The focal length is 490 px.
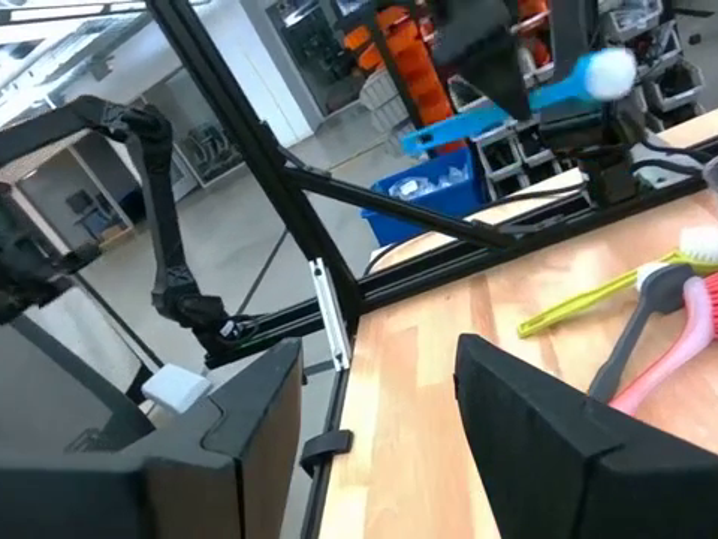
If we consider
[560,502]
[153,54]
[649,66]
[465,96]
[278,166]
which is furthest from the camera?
[153,54]

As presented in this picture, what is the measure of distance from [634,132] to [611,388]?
30.9 cm

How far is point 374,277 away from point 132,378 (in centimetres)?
217.9

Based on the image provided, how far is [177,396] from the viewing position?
1.02m

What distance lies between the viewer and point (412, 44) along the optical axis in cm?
234.2

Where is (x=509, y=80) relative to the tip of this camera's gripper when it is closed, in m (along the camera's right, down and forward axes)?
(0.117, -0.171, 0.286)

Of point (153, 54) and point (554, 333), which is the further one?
point (153, 54)

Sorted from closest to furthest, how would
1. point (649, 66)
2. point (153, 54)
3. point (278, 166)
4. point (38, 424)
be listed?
point (278, 166) < point (38, 424) < point (649, 66) < point (153, 54)

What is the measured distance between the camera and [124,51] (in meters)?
4.84

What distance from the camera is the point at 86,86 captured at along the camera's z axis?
4935mm

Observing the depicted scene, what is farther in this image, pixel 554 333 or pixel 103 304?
pixel 103 304

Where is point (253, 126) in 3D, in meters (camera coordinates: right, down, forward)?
(-0.127, -0.172, 0.573)

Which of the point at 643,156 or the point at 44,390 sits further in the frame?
the point at 44,390

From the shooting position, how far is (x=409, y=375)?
0.54 m

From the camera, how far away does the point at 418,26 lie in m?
2.30

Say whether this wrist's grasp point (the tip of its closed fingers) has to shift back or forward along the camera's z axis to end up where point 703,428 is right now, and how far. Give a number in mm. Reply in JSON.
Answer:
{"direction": "forward", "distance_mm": 233}

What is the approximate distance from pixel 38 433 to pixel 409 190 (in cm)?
185.7

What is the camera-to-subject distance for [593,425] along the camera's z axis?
66 millimetres

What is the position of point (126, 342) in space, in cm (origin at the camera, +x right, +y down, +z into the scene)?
(-124.9, 38.9, 250.3)

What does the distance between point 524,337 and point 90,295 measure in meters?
2.44

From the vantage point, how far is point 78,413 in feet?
3.58

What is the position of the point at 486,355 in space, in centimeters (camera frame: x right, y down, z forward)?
(2.4, 1.6, 9.4)

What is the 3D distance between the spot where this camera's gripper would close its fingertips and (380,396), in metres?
0.44

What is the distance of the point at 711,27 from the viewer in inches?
127.48

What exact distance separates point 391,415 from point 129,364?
7.696 ft

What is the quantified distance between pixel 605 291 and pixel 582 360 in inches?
3.04

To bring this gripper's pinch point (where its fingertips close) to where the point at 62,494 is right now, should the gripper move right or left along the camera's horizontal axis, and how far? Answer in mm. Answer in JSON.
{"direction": "left", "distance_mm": 25}
